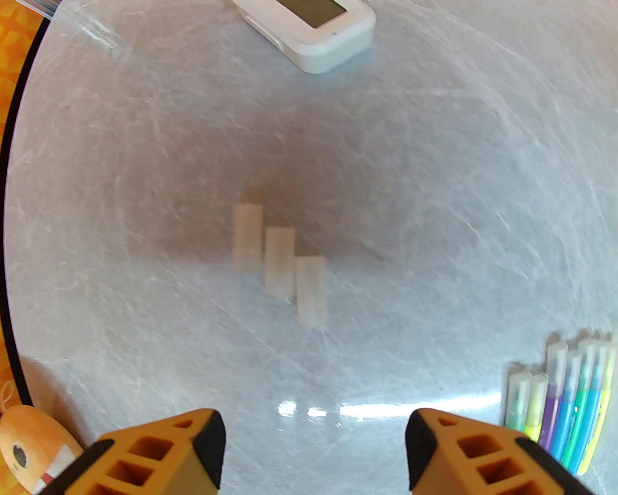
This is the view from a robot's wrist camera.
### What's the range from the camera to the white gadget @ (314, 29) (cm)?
approximately 14.1 cm

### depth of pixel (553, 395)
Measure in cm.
approximately 15.0 cm

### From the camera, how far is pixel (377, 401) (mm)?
approximately 177 mm

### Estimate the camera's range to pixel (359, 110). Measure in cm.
approximately 16.7 cm

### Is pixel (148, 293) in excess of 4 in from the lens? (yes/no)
yes

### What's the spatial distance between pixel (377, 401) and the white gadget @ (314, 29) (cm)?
approximately 21.5 cm

